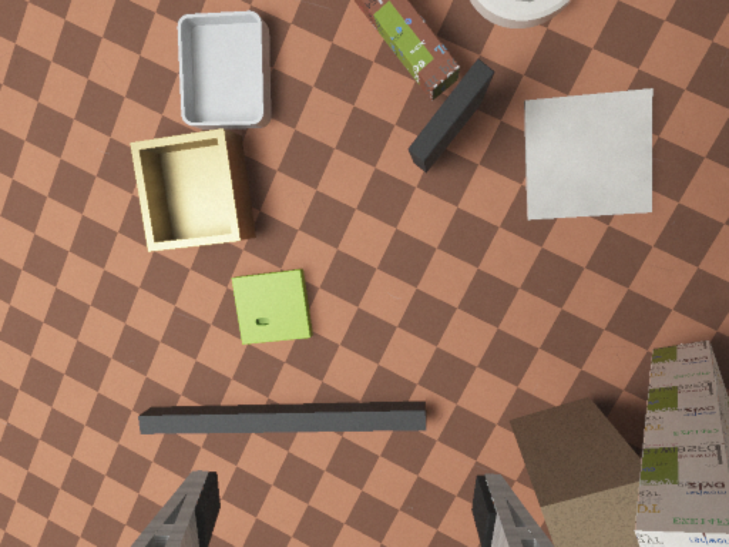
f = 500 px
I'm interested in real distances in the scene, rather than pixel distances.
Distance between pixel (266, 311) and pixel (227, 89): 0.190 meters
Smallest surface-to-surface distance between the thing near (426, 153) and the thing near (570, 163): 0.034 meters
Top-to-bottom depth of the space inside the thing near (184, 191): 0.031 meters
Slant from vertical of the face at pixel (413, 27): 90 degrees
